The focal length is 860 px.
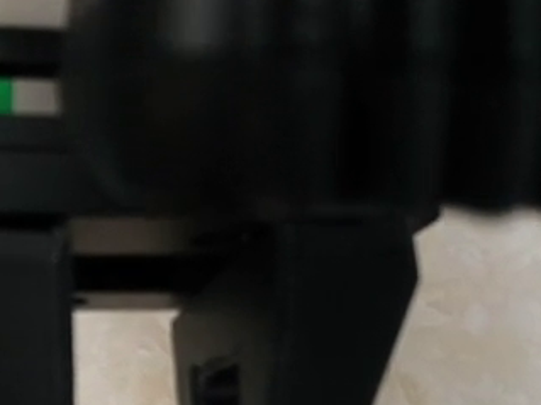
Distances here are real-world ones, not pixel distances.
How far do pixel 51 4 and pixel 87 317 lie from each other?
274 mm

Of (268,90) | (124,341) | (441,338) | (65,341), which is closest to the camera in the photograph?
(268,90)

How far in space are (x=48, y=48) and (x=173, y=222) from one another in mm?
28

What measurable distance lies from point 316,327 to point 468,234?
0.348 metres

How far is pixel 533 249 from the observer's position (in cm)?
45.6

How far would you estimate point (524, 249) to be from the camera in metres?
0.454

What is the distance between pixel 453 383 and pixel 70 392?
1.064 ft

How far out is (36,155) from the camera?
104mm

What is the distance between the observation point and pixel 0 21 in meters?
0.108

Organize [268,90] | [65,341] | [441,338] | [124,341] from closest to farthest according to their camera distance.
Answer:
[268,90], [65,341], [124,341], [441,338]

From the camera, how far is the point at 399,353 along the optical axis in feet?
1.315

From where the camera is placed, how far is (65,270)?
10.3 centimetres

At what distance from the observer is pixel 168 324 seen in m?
0.372

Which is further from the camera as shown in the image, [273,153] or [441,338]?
[441,338]

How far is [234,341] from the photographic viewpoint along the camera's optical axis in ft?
0.421

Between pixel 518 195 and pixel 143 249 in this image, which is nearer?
pixel 518 195

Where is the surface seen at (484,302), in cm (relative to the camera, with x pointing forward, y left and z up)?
(43.0, -10.7, -5.0)

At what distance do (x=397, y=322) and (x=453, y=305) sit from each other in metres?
0.316

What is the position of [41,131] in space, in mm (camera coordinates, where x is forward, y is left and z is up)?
(105, 28, 9)

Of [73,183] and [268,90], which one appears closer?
[268,90]

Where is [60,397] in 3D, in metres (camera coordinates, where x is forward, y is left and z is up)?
(0.102, 0.025, -0.024)

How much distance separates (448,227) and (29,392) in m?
0.366

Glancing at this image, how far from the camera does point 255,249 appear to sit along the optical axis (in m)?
0.121
